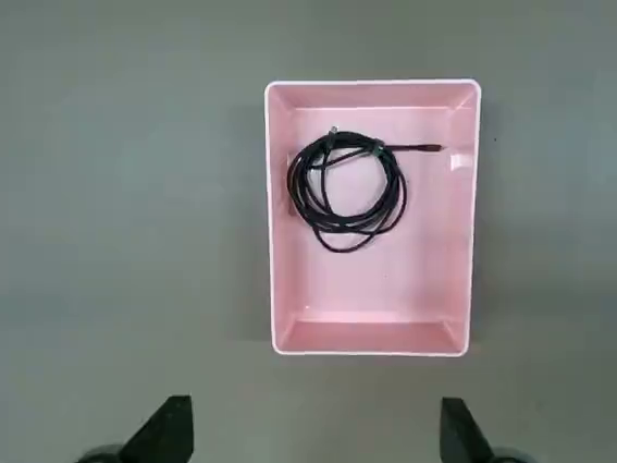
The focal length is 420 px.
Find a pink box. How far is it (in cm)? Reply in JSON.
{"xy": [394, 296], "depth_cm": 61.1}
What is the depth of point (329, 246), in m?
0.60
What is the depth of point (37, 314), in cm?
63.6
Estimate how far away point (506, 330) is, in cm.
61.5
